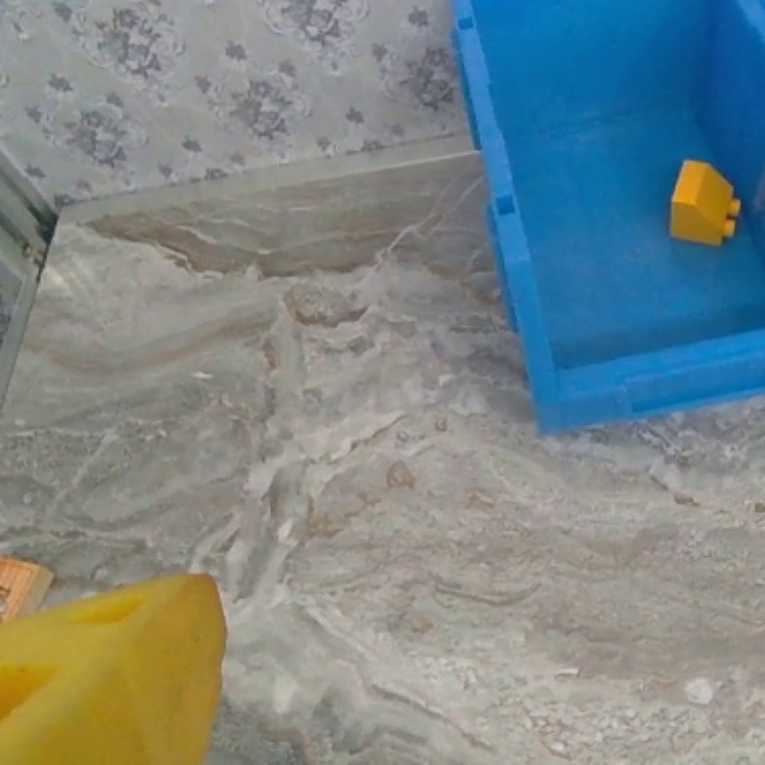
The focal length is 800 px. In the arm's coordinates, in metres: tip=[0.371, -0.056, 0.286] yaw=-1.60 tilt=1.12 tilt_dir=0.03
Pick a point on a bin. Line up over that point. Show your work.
Bin: at (684, 381)
Where the gripper would land: below the image
Offset right in the image ≈ 0.056 m
Offset up in the image ≈ 0.169 m
Image right, in the arm's axes = (cos(yaw), sin(yaw)) = (cos(-1.60), sin(-1.60)) = (-0.029, -1.000)
Image up, in the arm's axes = (-sin(yaw), cos(yaw)) = (1.000, -0.029)
Move = offset right × image right + offset up × image up = 0.056 × (-0.029, -1.000) + 0.169 × (1.000, -0.029) = (0.167, -0.061) m
New position = tip + move = (0.371, -0.056) + (0.167, -0.061) = (0.538, -0.117) m
Length of the move = √(0.167² + (-0.061)²) = 0.178 m
Lined up already (within 0.02 m)? 0.178 ≥ 0.02, so no
